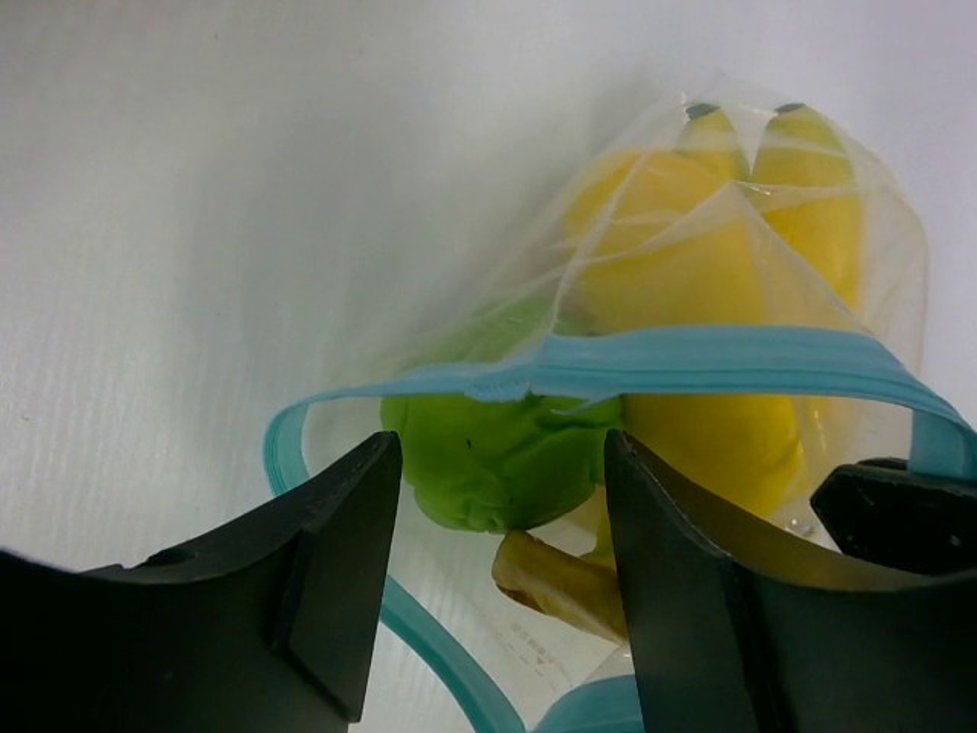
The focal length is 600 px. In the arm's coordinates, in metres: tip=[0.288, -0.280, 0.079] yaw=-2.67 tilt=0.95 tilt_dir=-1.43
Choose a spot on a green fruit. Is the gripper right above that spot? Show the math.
Green fruit: at (504, 420)
Where the gripper would land: (500, 444)
Error right in the image ≈ -0.001 m
Error up in the image ≈ 0.006 m
Image right, in the arm's axes = (cos(yaw), sin(yaw)) = (cos(-2.67), sin(-2.67)) = (-0.891, -0.454)
Image up, in the arm's axes = (-sin(yaw), cos(yaw)) = (0.454, -0.891)
Move = error right × image right + error up × image up = -0.001 × (-0.891, -0.454) + 0.006 × (0.454, -0.891) = (0.004, -0.005) m
Target = tip + move = (0.288, -0.280) + (0.004, -0.005) = (0.292, -0.285) m
Distance to move = √(0.004² + (-0.005)²) = 0.006 m
Lined up (within 0.02 m)? 0.006 < 0.02, so yes
